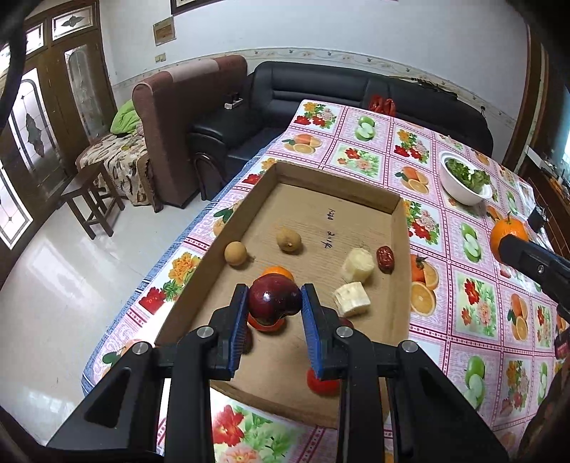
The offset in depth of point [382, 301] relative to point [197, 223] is -8.2 cm.
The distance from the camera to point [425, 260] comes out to 25.4 cm.
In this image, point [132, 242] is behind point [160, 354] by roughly 122.8 cm.
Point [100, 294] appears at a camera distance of 103.1 cm.
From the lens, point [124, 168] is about 128.6 cm away.
